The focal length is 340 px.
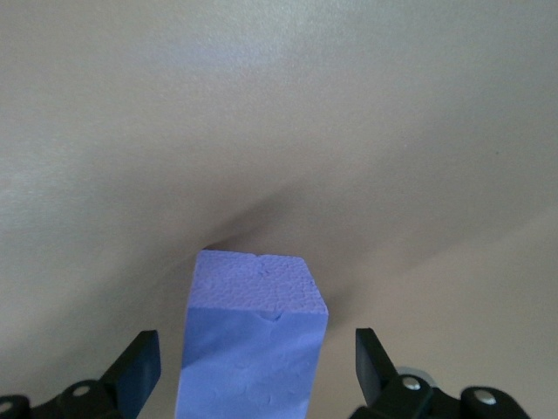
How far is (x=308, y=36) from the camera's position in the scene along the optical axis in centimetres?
16.0

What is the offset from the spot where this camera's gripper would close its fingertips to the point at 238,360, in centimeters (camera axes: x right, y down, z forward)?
(-0.7, 0.4, -2.1)

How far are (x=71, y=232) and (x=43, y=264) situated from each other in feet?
0.08

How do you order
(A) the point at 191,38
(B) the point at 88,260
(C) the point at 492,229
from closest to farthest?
1. (A) the point at 191,38
2. (B) the point at 88,260
3. (C) the point at 492,229

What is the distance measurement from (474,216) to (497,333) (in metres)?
0.09

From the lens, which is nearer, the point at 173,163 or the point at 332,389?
the point at 173,163

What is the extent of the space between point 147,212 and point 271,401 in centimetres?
10.9

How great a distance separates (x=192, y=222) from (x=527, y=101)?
19.5 centimetres

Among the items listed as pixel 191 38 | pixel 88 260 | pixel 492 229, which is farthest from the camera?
pixel 492 229

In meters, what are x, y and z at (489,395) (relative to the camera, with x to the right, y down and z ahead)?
(0.059, 0.053, 0.095)

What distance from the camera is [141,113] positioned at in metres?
0.16

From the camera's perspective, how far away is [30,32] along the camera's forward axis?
0.14 meters

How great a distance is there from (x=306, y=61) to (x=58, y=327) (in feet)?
0.64

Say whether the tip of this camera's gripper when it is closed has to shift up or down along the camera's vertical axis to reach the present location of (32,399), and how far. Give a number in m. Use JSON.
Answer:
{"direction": "down", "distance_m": 0.050}

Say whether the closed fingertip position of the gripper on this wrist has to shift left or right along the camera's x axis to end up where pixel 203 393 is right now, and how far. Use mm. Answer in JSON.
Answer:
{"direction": "left", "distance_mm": 23}

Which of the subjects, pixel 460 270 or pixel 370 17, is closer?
pixel 370 17

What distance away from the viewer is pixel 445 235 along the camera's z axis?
0.666 ft

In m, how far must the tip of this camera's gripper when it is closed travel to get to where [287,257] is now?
0.04

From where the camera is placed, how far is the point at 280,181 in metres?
0.18

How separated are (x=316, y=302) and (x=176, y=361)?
0.11 m

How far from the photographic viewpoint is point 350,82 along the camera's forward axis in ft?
0.55

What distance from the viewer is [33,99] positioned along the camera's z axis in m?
0.15

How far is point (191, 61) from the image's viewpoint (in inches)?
6.14

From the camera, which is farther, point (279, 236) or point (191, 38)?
point (279, 236)

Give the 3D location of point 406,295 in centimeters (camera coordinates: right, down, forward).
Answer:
(7.9, 5.3, 21.2)

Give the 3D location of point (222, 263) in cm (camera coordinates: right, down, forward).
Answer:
(-3.0, 2.7, 17.4)

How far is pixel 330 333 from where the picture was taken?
21.2 centimetres
